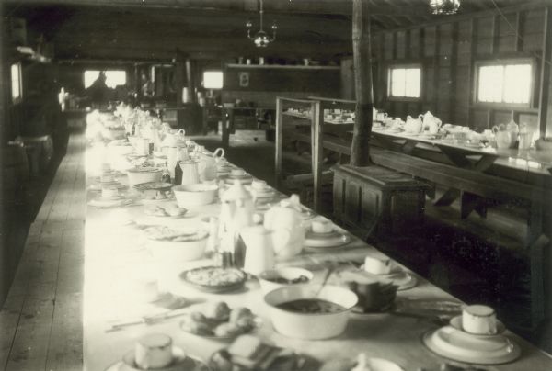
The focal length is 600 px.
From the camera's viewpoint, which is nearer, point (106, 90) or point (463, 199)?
point (463, 199)

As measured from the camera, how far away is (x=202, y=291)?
2.16 m

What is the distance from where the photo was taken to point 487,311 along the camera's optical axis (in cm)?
175

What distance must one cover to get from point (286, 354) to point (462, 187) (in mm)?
5215

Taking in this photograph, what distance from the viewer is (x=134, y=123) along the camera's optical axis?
8.27m

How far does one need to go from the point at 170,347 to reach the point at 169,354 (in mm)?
16

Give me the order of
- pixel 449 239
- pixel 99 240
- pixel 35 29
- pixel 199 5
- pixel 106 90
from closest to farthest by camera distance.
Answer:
pixel 99 240 < pixel 449 239 < pixel 199 5 < pixel 35 29 < pixel 106 90

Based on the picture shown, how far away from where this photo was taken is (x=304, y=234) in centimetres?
268

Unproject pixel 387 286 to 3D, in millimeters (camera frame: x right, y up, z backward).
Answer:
(382, -344, -2053)

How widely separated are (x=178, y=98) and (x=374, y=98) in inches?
237

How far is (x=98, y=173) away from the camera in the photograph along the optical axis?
518 cm

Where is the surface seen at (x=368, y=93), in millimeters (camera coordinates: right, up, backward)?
(1012, 1012, -6586)

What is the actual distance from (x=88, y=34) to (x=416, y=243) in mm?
13659

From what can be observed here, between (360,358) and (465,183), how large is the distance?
17.1 ft

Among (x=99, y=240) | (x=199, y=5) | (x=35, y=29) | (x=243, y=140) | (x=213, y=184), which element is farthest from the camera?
(x=243, y=140)

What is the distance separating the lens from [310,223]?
126 inches

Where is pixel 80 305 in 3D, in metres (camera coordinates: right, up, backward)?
(-1.41, -0.86, -4.33)

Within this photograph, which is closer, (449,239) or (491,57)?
(449,239)

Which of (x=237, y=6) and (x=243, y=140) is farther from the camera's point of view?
(x=243, y=140)

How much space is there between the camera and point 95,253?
8.87 feet

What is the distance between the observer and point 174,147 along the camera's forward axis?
4684 mm

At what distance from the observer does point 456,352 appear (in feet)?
5.49

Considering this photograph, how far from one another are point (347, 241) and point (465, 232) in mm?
4114
